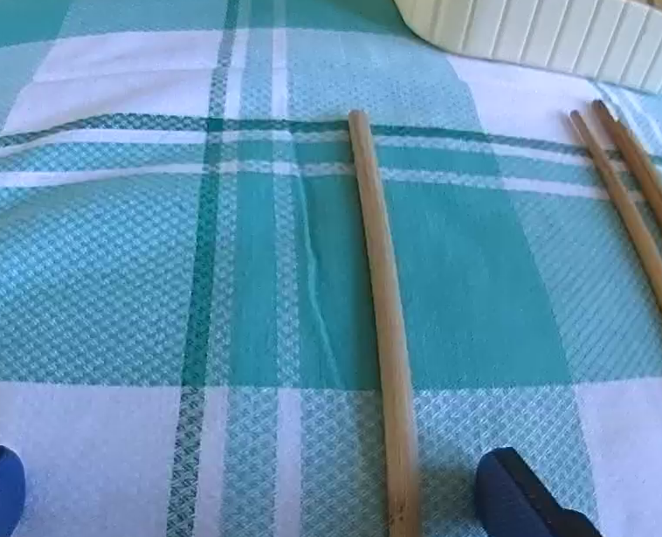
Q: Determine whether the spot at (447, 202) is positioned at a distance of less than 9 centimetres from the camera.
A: No
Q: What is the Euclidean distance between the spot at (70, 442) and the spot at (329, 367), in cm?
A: 6.3
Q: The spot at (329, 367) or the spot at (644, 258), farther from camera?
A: spot at (644, 258)
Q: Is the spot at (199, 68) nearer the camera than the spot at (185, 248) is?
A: No
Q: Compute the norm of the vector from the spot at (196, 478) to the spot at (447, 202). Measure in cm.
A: 11.0
